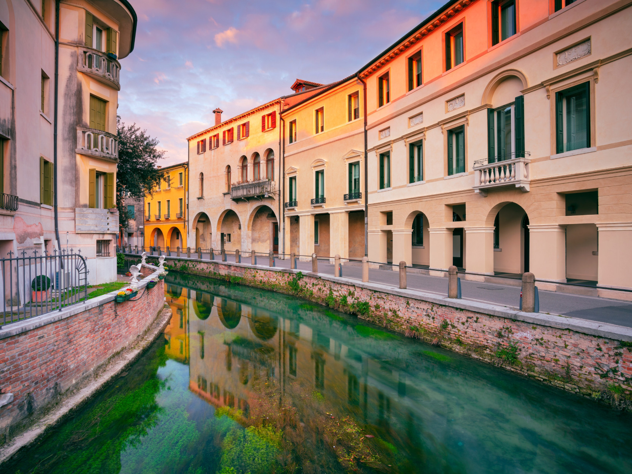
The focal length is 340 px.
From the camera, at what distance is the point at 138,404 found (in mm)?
6388

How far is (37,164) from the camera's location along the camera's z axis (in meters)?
8.95

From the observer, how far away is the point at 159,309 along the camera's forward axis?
1305 cm

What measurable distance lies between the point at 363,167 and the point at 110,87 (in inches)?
489

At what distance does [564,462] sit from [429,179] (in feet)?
37.9

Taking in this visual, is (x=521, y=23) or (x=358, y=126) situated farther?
(x=358, y=126)

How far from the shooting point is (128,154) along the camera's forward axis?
19206mm

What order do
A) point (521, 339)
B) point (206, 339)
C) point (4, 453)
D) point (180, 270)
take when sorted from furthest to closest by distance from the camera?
point (180, 270) → point (206, 339) → point (521, 339) → point (4, 453)

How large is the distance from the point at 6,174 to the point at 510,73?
14.8 m

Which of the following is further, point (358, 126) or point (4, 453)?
point (358, 126)

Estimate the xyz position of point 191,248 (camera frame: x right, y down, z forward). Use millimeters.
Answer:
(-12226, 1115, 32318)

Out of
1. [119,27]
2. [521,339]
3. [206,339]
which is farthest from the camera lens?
[119,27]

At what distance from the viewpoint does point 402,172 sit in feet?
53.8

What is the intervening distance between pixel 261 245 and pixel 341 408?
72.6 feet

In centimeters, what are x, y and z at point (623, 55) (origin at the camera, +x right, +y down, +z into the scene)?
(766, -452, 877)

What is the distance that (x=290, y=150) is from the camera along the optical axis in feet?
79.0

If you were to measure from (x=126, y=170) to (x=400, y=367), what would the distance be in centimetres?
1866

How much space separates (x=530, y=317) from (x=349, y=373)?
13.4ft

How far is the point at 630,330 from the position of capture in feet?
19.2

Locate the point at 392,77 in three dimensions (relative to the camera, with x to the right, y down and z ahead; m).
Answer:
(3.76, -7.90, 16.83)

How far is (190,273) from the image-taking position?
85.2ft

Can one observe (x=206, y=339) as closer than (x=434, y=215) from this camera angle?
Yes

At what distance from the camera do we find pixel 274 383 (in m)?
7.65
